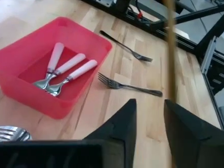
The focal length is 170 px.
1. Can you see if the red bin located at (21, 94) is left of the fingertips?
yep
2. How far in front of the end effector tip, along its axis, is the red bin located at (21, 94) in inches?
4.7 inches.
